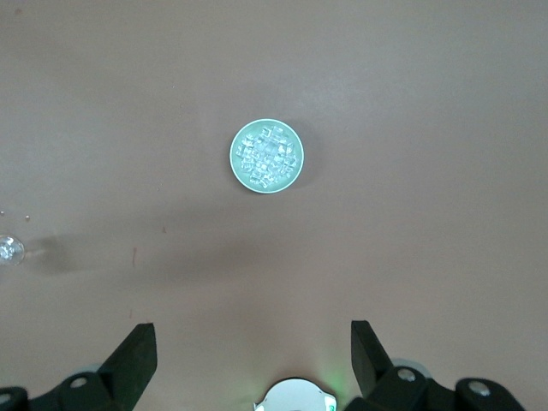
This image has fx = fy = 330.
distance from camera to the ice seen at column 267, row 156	62.5 cm
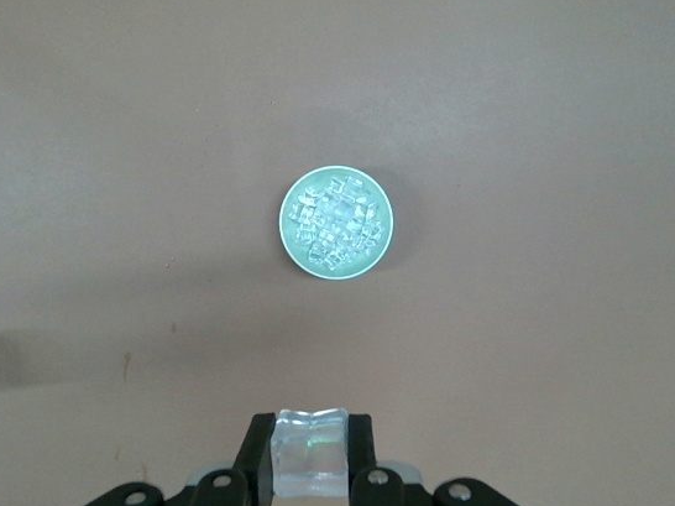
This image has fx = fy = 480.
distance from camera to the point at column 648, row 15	57.2 cm
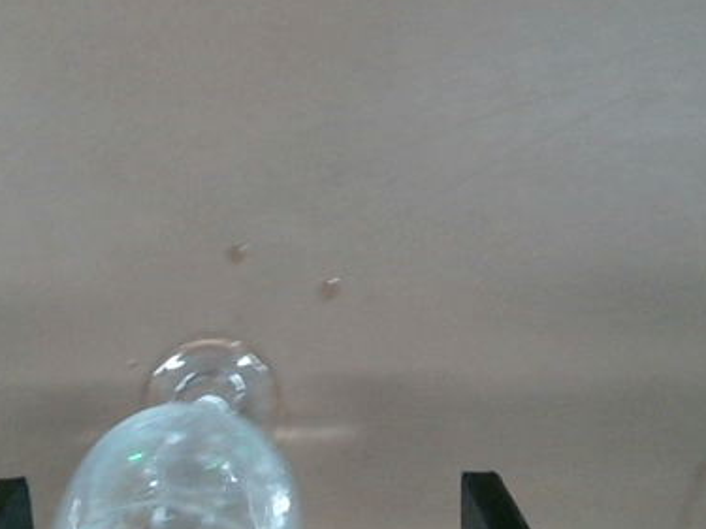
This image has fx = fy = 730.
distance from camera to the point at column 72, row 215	36.8 cm
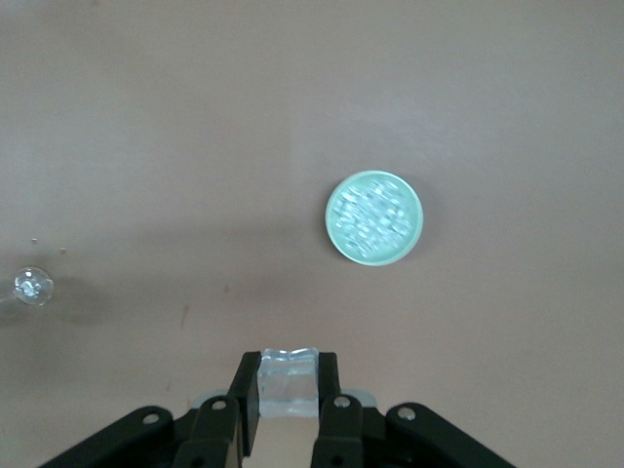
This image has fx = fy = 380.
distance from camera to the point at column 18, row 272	63.9 cm
